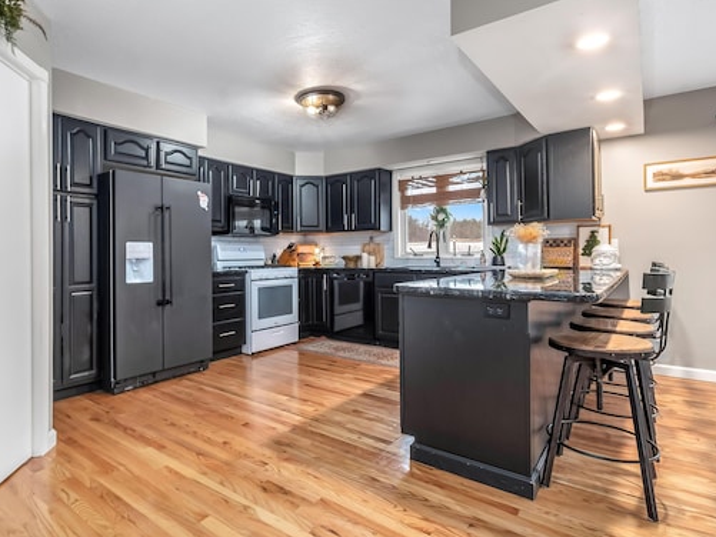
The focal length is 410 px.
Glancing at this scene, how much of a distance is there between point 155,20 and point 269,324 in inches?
121

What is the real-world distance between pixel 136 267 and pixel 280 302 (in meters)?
1.82

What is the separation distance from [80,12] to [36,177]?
1053 millimetres

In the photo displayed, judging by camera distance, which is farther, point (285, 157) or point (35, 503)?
point (285, 157)

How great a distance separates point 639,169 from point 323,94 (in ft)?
9.71

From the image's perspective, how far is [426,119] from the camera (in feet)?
14.6

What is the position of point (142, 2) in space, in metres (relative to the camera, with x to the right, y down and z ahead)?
(-1.22, -1.50, 2.23)

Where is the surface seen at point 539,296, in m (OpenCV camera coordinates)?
(0.75, 0.12, 1.80)

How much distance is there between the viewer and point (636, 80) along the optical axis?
2833mm

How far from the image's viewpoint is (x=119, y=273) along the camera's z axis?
3.11m

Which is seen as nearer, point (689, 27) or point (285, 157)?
point (689, 27)

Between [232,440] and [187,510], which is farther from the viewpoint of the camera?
[232,440]

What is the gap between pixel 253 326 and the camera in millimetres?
4401

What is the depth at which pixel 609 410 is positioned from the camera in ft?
9.75

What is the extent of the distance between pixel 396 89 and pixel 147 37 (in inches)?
78.0

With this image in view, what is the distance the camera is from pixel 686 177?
3840 millimetres

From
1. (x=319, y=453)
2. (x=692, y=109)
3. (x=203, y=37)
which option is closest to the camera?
(x=319, y=453)

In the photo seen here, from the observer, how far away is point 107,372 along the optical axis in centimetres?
311

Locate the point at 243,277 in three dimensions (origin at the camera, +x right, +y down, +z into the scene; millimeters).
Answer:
(-1261, 103, 4407)

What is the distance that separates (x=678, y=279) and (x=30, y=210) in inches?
193

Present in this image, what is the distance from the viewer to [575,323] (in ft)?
7.99

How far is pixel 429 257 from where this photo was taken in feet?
17.4

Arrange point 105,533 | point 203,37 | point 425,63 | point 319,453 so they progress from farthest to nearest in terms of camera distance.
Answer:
point 425,63, point 203,37, point 319,453, point 105,533
